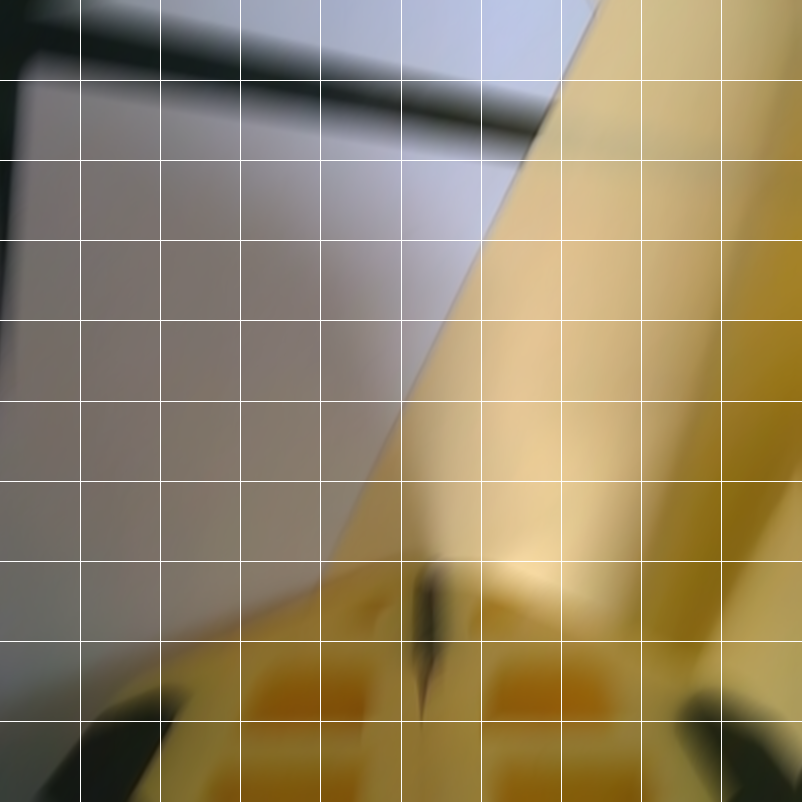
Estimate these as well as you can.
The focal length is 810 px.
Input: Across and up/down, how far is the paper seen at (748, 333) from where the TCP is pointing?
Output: Move 0.051 metres to the right and 0.014 metres up.
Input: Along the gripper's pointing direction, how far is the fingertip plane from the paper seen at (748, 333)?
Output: About 0.044 metres along the axis.
